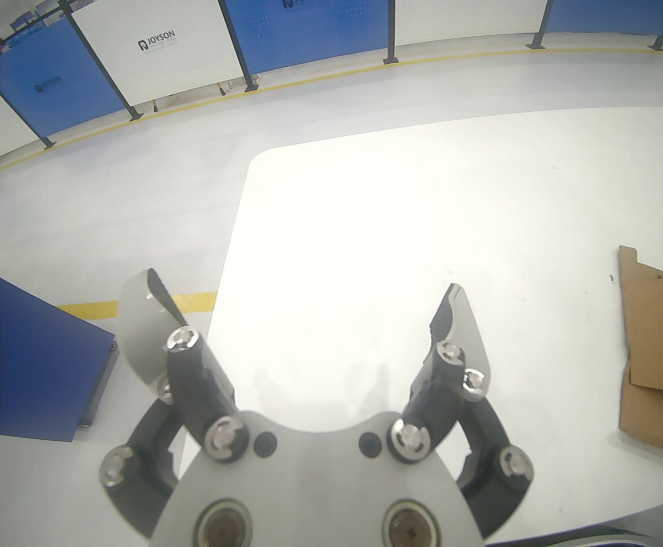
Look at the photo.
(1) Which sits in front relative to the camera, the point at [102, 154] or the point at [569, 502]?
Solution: That would be the point at [569, 502].
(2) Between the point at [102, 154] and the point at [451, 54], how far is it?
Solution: The distance is about 367 centimetres.
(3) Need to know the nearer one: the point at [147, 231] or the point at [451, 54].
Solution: The point at [147, 231], by the look of it.
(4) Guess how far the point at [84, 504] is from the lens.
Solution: The point at [84, 504] sits about 84 centimetres away.
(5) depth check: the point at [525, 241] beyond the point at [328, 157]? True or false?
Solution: false
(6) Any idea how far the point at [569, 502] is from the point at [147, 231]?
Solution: Looks like 203 centimetres.
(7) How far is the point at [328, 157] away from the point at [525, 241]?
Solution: Around 36 centimetres, point to point.
